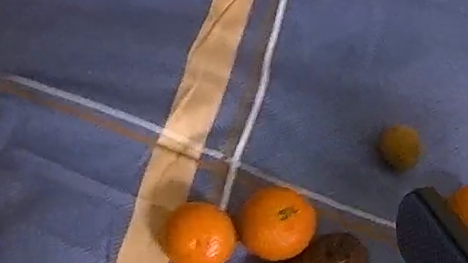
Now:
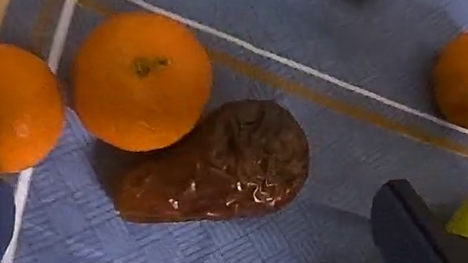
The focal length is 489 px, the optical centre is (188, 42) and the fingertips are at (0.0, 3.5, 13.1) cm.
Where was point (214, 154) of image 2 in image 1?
[318, 260]
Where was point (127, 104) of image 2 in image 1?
[274, 235]
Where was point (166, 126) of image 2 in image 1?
[293, 246]
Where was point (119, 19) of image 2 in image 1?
[266, 189]
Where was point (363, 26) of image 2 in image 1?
[400, 188]
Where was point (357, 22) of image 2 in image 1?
[396, 186]
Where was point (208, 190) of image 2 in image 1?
out of view
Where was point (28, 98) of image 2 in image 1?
[220, 232]
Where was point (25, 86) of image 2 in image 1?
[218, 225]
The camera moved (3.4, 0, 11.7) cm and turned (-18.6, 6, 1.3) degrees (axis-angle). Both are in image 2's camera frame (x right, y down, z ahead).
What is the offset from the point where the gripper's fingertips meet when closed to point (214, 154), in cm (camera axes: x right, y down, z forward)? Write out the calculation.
In image 1: (318, 260)
Lens distortion: too large to triangulate
Estimated depth ≈ 12.7 cm
Right of the camera = (x - centre x) * depth / focal length = (214 - 188) * 12.7 / 489 = 0.7 cm
Down from the camera = (y - centre y) * depth / focal length = (154 - 42) * 12.7 / 489 = 2.9 cm
From the fingertips = (right, down, depth) - fingertips = (0.7, 2.9, 12.7) - (0.0, 3.5, 13.1) = (0.7, -0.6, -0.4) cm
If I closed now, would that point be between the fingertips? yes
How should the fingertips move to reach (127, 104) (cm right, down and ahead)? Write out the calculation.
In image 1: (274, 235)
Lens distortion: too large to triangulate
Estimated depth ≈ 12.3 cm
Right of the camera = (x - centre x) * depth / focal length = (127 - 188) * 12.3 / 489 = -1.5 cm
Down from the camera = (y - centre y) * depth / focal length = (104 - 42) * 12.3 / 489 = 1.6 cm
From the fingertips = (right, down, depth) - fingertips = (-1.5, 1.6, 12.3) - (0.0, 3.5, 13.1) = (-1.5, -1.9, -0.8) cm
If I closed now, would that point be between the fingertips? no
